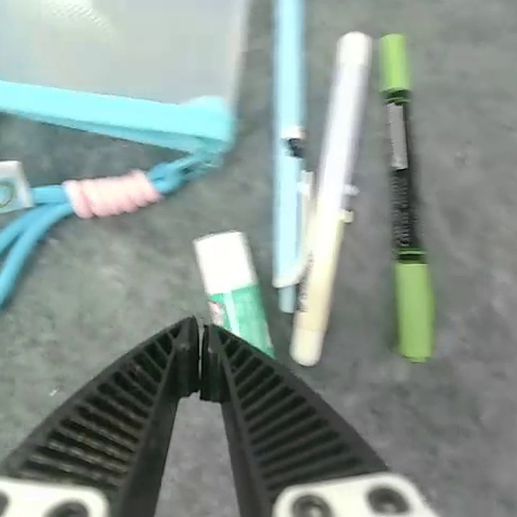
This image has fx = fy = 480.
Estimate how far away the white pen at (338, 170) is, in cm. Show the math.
Physical size ≈ 14.4 cm
Edges: (307, 366), (360, 33)
Apparent size = √((360 − 307)² + (366 − 33)²) = 337 px
Distance = focal length × physical size ÷ apparent size = 480 × 14.4 ÷ 337 = 20.5 cm
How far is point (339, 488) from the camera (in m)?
0.076
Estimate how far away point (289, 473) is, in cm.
8.2
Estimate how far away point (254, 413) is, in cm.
9.8
